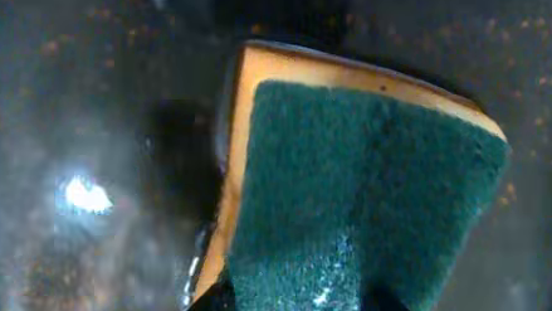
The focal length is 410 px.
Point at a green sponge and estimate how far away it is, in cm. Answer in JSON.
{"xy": [372, 170], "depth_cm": 7.6}
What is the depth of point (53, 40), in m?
0.091
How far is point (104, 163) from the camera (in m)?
0.101
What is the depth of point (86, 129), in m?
0.098
